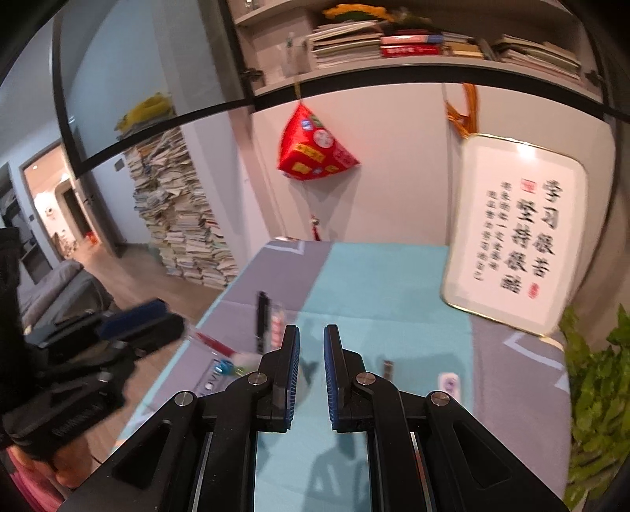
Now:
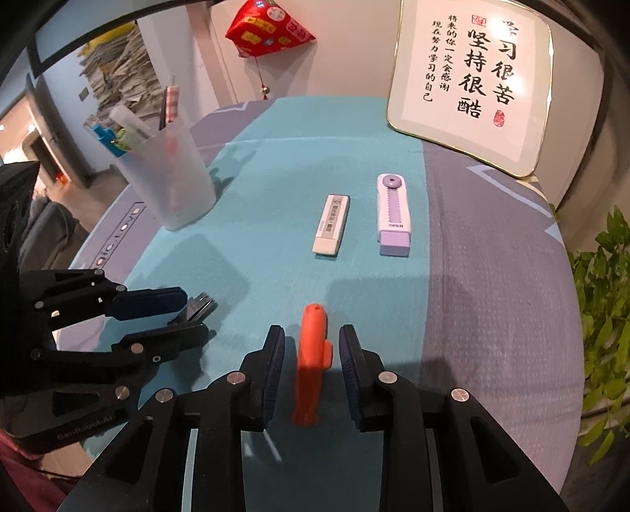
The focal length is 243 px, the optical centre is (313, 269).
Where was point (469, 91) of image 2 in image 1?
[513, 268]
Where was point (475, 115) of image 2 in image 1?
[515, 291]
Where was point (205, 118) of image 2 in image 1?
[259, 254]
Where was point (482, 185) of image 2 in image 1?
[513, 358]
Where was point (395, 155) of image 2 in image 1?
[450, 341]
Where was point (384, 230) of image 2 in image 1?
hidden
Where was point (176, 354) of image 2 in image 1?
moved
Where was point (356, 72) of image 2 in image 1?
[398, 199]
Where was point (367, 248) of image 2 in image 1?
hidden
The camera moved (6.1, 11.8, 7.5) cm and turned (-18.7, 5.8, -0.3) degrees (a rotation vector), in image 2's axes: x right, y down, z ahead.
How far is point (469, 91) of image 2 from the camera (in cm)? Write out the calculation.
In image 1: (513, 268)
Lens distortion: too large to triangulate
Depth: about 16.9 cm
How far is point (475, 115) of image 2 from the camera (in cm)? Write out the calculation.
In image 1: (515, 291)
Lens distortion: too large to triangulate
Depth: about 18.1 cm
